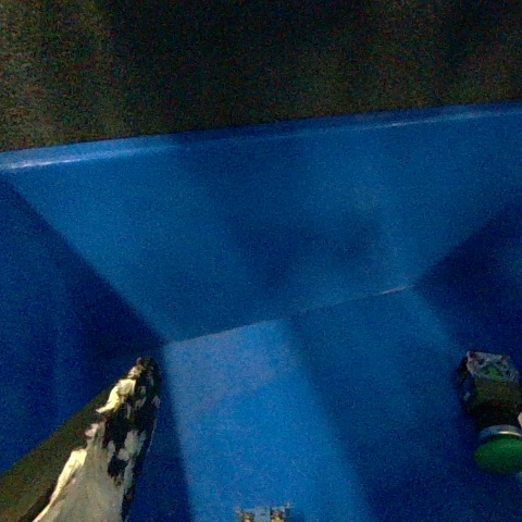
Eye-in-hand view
The move that takes the tool tip to the green button, in its own frame, is 115 mm right, 165 mm down and 98 mm forward.
